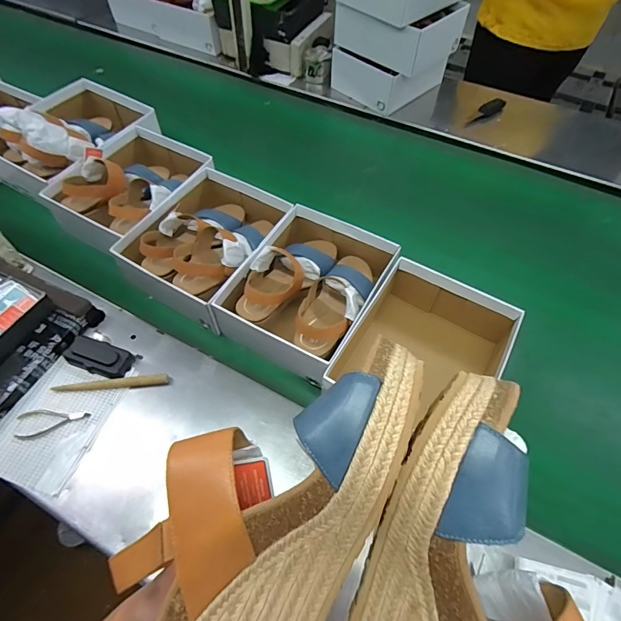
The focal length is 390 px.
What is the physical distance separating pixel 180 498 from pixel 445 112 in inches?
63.42

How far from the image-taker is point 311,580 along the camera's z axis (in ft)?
0.723

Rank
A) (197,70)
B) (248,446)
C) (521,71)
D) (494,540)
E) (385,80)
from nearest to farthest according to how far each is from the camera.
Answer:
(494,540) → (248,446) → (385,80) → (197,70) → (521,71)

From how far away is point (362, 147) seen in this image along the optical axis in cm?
104.1

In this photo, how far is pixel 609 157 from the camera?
106.0 cm

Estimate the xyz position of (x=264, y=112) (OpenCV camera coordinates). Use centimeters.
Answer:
(-13.5, -57.7, 112.8)

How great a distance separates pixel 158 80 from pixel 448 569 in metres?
1.322

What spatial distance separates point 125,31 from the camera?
1348 mm

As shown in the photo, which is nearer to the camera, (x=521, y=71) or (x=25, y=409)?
(x=25, y=409)

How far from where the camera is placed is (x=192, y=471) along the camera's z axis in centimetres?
22.7

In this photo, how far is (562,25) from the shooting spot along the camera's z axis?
113.9 cm

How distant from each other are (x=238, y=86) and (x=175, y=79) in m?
0.183

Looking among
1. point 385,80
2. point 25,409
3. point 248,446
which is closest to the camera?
point 248,446

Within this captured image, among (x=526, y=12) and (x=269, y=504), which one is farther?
(x=526, y=12)

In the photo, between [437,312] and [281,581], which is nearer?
[281,581]

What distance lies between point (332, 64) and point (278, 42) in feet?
0.572

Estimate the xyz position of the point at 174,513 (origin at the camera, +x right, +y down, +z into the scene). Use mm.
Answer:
(-77, 116, 220)

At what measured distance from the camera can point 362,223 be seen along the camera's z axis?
41.32 inches

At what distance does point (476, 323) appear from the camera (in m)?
0.667

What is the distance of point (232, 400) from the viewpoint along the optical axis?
0.629 m

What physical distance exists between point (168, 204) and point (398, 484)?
685 millimetres

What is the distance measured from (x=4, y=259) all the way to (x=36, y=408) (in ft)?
1.020

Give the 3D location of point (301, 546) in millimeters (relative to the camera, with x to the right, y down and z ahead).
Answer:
(-5, 136, 222)
